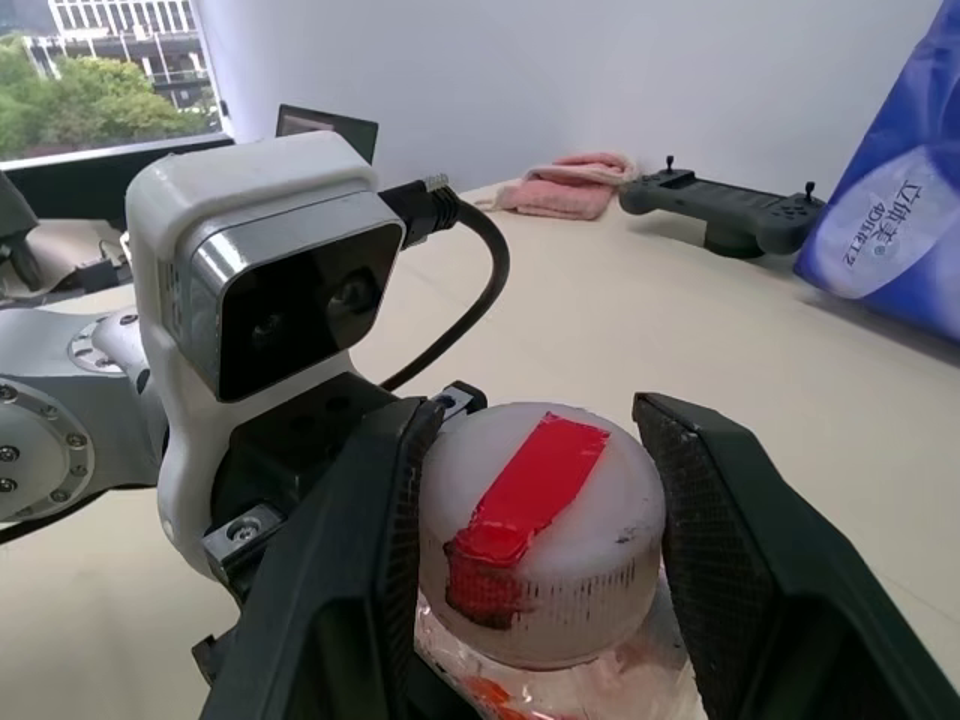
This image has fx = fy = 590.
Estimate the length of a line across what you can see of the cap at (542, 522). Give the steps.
Real span ~ 3.8 cm
Endpoints: (542, 404), (542, 669)
Span in pixels = 669 - 404 = 265 px
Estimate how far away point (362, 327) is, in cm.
14.9
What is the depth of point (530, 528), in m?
0.076
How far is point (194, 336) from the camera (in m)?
0.119
